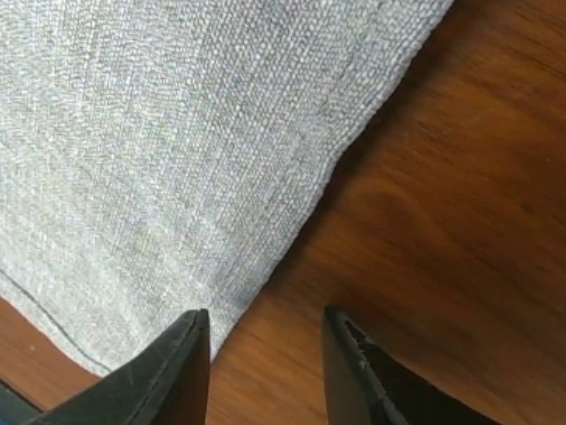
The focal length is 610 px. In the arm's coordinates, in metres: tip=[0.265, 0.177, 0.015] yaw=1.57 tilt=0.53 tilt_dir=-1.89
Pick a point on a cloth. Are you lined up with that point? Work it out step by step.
Cloth: pixel (73, 69)
Spot straight below the gripper: (282, 297)
Offset right in the picture ~ -0.053 m
Offset up in the picture ~ 0.051 m
Picture right, in the arm's axes = (cos(yaw), sin(yaw)) = (cos(1.57), sin(1.57)) = (0.001, 1.000)
Picture up, in the arm's axes = (-sin(yaw), cos(yaw)) = (-1.000, 0.001)
Move = offset right * picture right + offset up * picture up = -0.053 * (0.001, 1.000) + 0.051 * (-1.000, 0.001) = (-0.051, -0.053) m
New position = tip + move = (0.265, 0.177) + (-0.051, -0.053) = (0.214, 0.124) m
Distance to move = sqrt((-0.051)**2 + (-0.053)**2) = 0.074 m
Lined up (within 0.02 m)? 0.074 >= 0.02, so no
